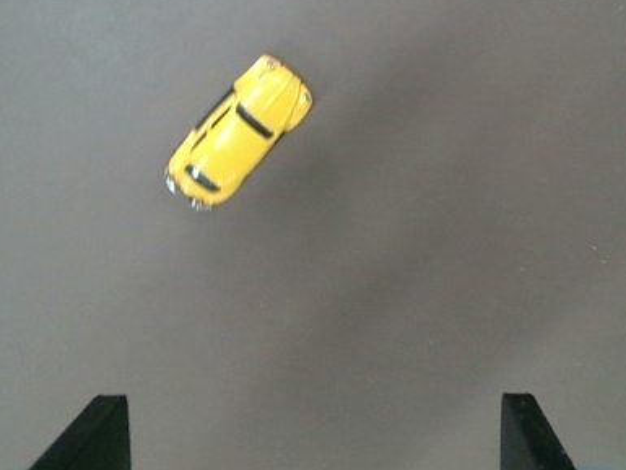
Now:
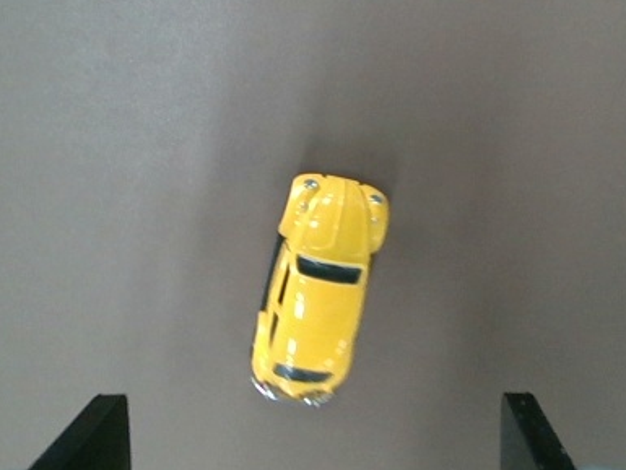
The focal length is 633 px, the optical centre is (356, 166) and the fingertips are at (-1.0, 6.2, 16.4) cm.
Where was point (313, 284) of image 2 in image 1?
[240, 127]
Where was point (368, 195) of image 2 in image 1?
[302, 92]
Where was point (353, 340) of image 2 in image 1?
[244, 176]
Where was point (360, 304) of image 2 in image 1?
[261, 156]
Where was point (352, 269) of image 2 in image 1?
[269, 130]
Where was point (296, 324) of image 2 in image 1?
[215, 146]
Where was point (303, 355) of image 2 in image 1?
[208, 168]
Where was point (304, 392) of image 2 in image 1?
[195, 196]
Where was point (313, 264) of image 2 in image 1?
[246, 114]
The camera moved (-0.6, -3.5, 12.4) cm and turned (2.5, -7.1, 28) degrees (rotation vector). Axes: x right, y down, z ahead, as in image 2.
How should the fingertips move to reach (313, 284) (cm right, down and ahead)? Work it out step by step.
Match in image 1: (240, 127)
Lens distortion: small
With the camera's turn undone = (240, 127) rotated by (-2.5, 7.1, -28) degrees = (319, 193)
Shift in y = 193 − 284 = -91 px
Pixels from centre = 193 − 166 = 27 px
Depth = (focal length × move down − pixels from centre × move ahead) / shift = (633 × (-3.5) − 27 × 12.4) / (-91) = (-2215.5 − 334.8) / (-91) = -2550.3 / (-91) = 28.0 cm
Right of the camera = (x − centre x) × depth / focal length = (313 − 356) × 28.0 / 633 = -1.9 cm
Down from the camera = (y − centre y) × depth / focal length = (284 − 166) × 28.0 / 633 = 5.2 cm
Offset = (right, down, depth) − fingertips = (-1.9, 5.2, 28.0) − (-1.0, 6.2, 16.4) = (-0.9, -1.0, 11.6) cm
Between the fingers? no
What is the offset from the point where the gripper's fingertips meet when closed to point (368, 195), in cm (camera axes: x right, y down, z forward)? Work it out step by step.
Match in image 1: (302, 92)
Lens distortion: small
With the camera's turn undone = (302, 92) rotated by (-2.5, 7.1, -28) degrees = (356, 134)
Shift in y = 134 − 195 = -61 px
Pixels from centre = 134 − 166 = -32 px
Depth = (focal length × move down − pixels from centre × move ahead) / shift = (633 × (-3.5) − (-32) × 12.4) / (-61) = (-2215.5 − (-396.8)) / (-61) = -1818.7 / (-61) = 29.8 cm
Right of the camera = (x − centre x) × depth / focal length = (368 − 356) × 29.8 / 633 = 0.6 cm
Down from the camera = (y − centre y) × depth / focal length = (195 − 166) × 29.8 / 633 = 1.4 cm
Offset = (right, down, depth) − fingertips = (0.6, 1.4, 29.8) − (-1.0, 6.2, 16.4) = (1.6, -4.8, 13.4) cm
Between the fingers? no
